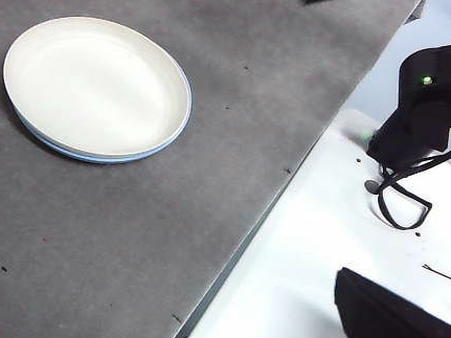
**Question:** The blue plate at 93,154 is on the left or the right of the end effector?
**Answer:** Left

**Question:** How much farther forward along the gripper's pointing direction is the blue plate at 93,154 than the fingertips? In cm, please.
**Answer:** 35.1 cm

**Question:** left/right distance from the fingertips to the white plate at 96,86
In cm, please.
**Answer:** Left: 7.6 cm

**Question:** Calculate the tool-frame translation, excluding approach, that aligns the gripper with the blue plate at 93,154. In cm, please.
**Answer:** Left: 7.0 cm; down: 8.4 cm

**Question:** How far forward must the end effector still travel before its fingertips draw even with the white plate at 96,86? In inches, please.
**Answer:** 17.4 in

